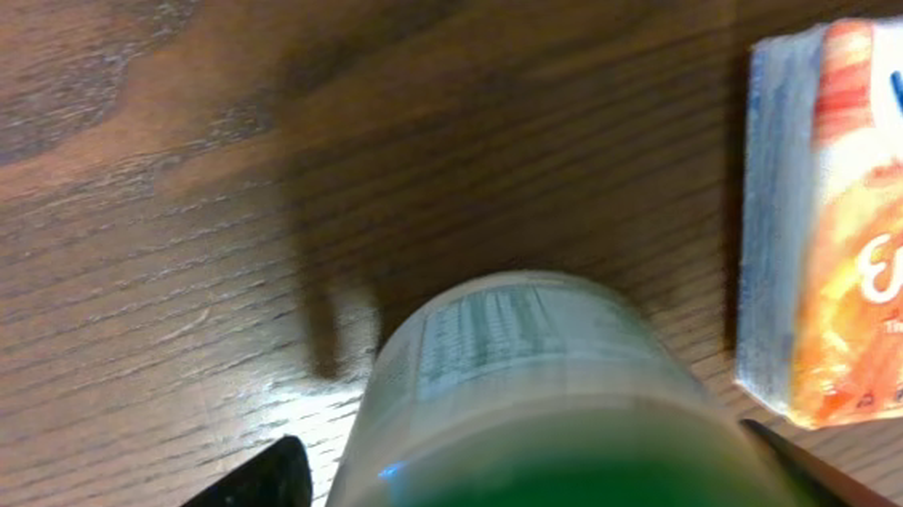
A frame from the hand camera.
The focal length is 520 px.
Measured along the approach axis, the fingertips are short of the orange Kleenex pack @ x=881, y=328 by 1cm.
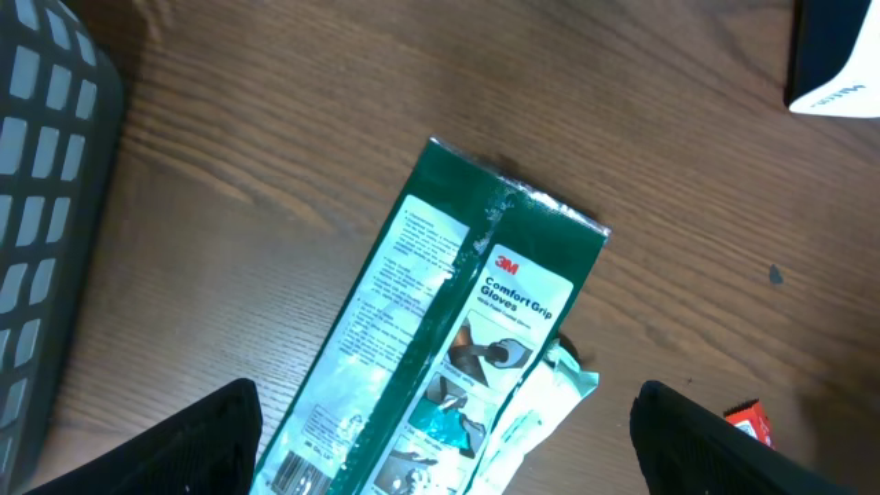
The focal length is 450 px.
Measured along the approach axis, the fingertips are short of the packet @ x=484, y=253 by 20cm.
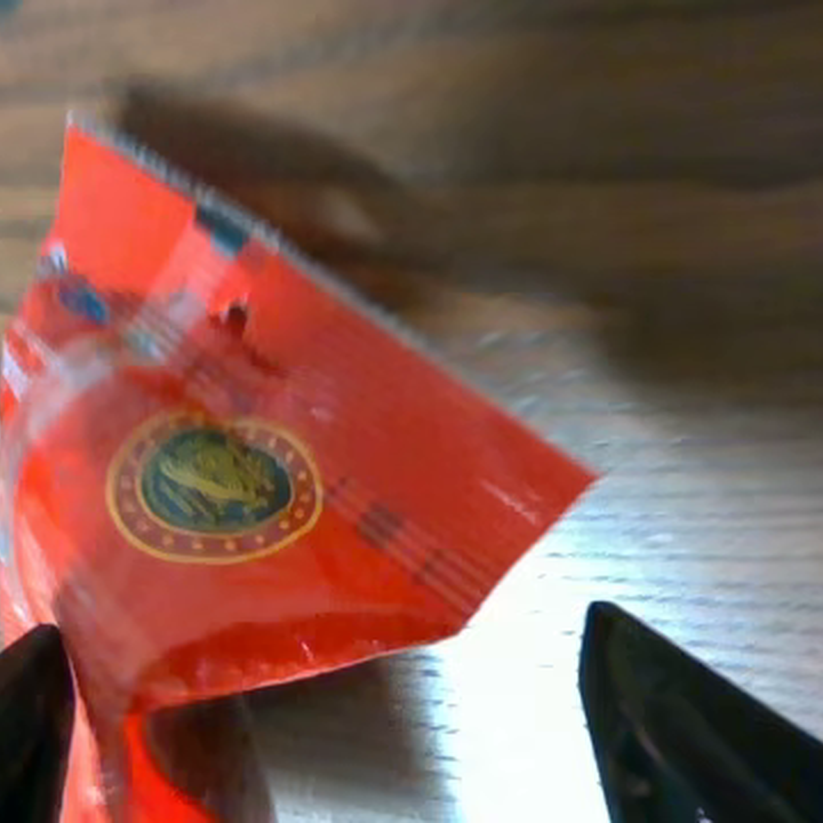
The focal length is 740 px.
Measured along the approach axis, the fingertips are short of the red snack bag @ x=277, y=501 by 1cm.
